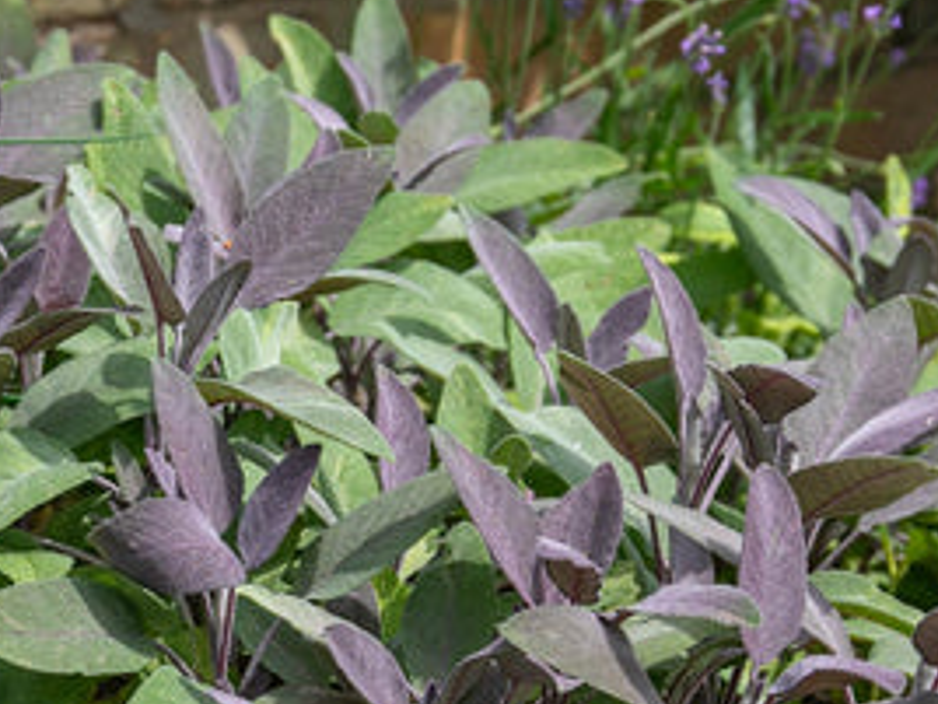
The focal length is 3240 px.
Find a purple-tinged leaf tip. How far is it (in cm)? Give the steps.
Pixel: (771, 565)
Edge pixels: (771, 467), (775, 660)
Size in pixels = √((775 - 771)² + (660 - 467)²) = 193 px
Physical size ≈ 5.0 cm
Depth = focal length · physical size / size in pixels = 3240 · 5.0 / 193 = 83.9 cm
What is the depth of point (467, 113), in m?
1.166
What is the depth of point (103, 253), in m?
0.949
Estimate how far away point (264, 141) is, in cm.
104.9
